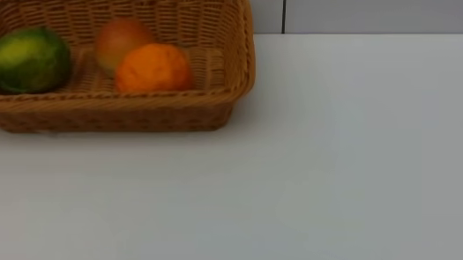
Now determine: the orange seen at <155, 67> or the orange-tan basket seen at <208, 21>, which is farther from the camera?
orange-tan basket
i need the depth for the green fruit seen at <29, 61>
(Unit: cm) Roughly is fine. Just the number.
52
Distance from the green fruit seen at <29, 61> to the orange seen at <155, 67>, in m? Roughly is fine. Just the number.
0.13
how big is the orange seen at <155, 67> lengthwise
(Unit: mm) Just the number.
69
